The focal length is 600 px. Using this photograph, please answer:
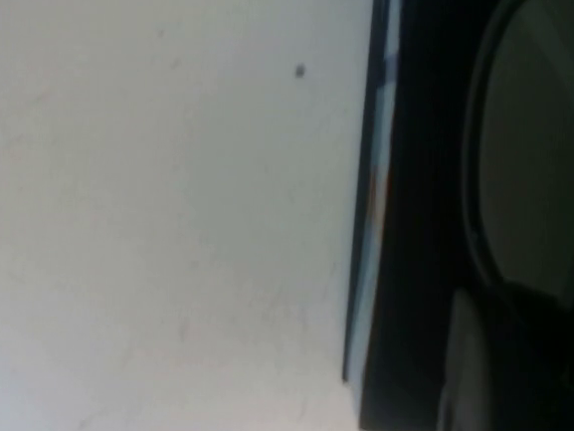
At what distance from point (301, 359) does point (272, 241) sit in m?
0.042

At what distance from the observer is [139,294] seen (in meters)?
0.202

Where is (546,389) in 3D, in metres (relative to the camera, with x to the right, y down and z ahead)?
(0.034, 0.023, 0.079)

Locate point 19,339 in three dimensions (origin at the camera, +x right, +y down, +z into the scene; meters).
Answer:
(-0.090, 0.042, 0.204)

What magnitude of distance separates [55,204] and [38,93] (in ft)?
0.119

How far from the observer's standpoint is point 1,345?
0.205 m

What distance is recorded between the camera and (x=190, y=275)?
20.1cm

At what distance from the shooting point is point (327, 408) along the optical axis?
20.7cm

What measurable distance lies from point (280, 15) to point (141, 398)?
136 millimetres

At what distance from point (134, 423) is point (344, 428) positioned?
72mm

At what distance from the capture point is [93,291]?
0.202m

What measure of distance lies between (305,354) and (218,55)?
0.104 m

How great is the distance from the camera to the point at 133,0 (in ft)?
0.628

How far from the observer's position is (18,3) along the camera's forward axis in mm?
191

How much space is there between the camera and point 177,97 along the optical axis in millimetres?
195

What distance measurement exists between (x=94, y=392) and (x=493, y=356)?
0.158 m

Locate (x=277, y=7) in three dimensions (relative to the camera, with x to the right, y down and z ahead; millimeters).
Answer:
(-3, -66, 192)

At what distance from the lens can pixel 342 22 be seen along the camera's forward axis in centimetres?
19.2
